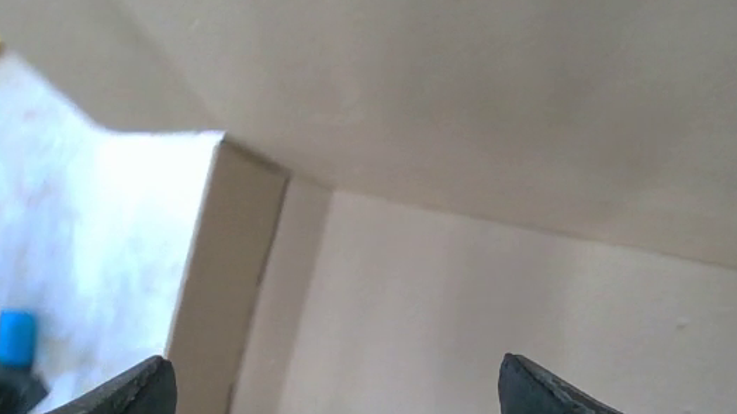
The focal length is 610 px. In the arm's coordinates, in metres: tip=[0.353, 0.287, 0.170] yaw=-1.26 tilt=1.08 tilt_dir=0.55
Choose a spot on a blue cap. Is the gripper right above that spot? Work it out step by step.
Blue cap: at (16, 321)
Spot straight below the gripper: (469, 376)
Gap right in the image ≈ -0.286 m
Gap up in the image ≈ 0.034 m
Image right, in the arm's axes = (cos(yaw), sin(yaw)) = (cos(-1.26), sin(-1.26)) = (0.306, -0.952)
Image up, in the arm's axes = (-sin(yaw), cos(yaw)) = (0.952, 0.306)
Move = gap right · image right + gap up · image up = -0.286 · (0.306, -0.952) + 0.034 · (0.952, 0.306) = (-0.055, 0.283) m
New position = tip + move = (0.353, 0.287) + (-0.055, 0.283) = (0.298, 0.570) m
Length of the move = √((-0.055)² + 0.283²) = 0.288 m
Lined up (within 0.02 m)? 0.288 ≥ 0.02, so no
